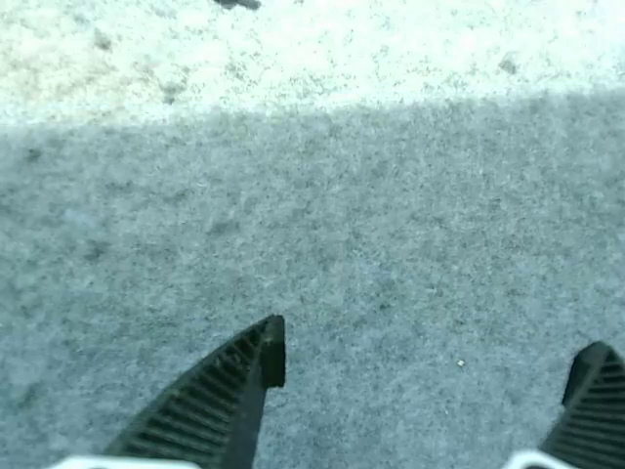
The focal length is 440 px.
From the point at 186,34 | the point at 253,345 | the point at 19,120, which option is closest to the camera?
the point at 253,345

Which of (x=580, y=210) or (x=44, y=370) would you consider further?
(x=580, y=210)

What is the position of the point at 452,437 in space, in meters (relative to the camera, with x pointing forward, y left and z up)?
(0.151, -0.044, -0.069)

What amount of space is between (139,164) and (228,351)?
0.091m

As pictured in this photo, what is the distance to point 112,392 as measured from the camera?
0.468 feet

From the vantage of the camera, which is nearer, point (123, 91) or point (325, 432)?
point (325, 432)

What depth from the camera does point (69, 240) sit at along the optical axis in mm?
153

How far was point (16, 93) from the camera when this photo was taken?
0.166 meters

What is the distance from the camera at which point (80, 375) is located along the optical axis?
14.3cm

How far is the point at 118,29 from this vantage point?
0.592 ft

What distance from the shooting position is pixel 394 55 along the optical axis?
0.637 feet

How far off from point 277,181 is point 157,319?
65mm

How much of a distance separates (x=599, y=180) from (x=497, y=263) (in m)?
0.062

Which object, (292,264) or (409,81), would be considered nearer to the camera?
(292,264)

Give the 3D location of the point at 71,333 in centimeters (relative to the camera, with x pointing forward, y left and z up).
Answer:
(14.6, 8.3, -3.2)

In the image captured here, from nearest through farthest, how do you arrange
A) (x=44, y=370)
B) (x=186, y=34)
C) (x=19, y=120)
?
(x=44, y=370) → (x=19, y=120) → (x=186, y=34)

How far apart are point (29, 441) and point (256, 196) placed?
0.107 m

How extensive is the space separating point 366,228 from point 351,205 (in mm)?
11

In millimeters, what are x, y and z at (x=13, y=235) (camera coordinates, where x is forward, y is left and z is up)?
(151, 106, 0)

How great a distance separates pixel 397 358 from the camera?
0.155 m

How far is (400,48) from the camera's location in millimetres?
196

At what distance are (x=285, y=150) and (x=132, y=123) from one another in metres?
0.059

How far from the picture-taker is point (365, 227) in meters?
0.167
